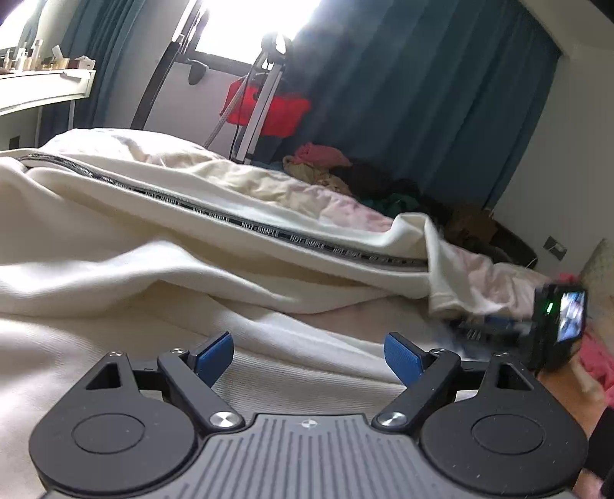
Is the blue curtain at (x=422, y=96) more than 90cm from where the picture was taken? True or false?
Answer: True.
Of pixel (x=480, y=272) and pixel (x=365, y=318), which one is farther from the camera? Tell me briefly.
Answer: Seen from the camera, of pixel (x=365, y=318) and pixel (x=480, y=272) the further one is pixel (x=480, y=272).
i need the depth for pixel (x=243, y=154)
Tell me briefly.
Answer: The z-distance from the camera to pixel (x=243, y=154) is 95.9cm.
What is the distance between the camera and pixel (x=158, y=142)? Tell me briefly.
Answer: Looking through the camera, pixel (x=158, y=142) is about 39.5cm away.
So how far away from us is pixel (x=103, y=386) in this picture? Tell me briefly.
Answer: The camera sees pixel (x=103, y=386) at a depth of 7.1cm.
